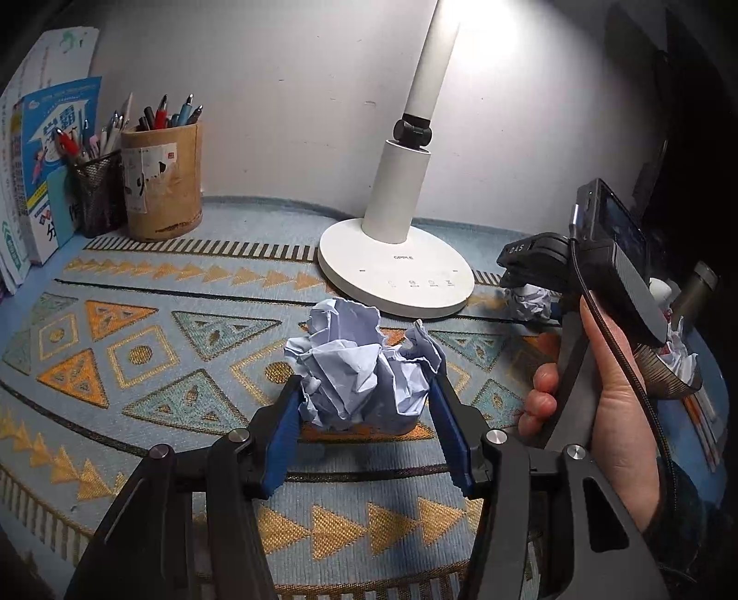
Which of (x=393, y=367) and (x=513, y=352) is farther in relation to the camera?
(x=513, y=352)

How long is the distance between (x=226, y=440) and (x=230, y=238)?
9.62 inches

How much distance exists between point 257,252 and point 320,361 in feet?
0.621

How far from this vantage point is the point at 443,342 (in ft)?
0.704

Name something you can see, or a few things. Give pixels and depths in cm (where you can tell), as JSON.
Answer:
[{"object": "crumpled paper ball", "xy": [360, 369], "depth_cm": 10.0}, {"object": "white desk lamp", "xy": [397, 263], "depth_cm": 25.7}, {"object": "bamboo pen holder", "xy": [162, 180], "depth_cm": 19.9}, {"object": "mesh pen cup", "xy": [99, 194]}]

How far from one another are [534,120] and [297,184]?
1.072ft

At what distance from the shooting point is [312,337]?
122 millimetres

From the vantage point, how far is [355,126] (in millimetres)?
273

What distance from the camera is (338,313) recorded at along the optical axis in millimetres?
128

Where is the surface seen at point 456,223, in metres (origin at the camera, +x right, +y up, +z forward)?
(0.127, 0.117, 0.367)

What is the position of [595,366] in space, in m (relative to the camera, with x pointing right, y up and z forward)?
(0.127, -0.032, 0.116)

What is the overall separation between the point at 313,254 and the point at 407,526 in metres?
0.238

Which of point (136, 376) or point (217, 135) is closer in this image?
point (136, 376)

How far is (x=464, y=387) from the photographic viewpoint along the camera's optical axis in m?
0.184

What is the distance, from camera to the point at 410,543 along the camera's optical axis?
0.101m

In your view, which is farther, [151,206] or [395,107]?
[395,107]

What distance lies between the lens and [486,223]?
36.9cm

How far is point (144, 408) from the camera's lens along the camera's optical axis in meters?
0.118
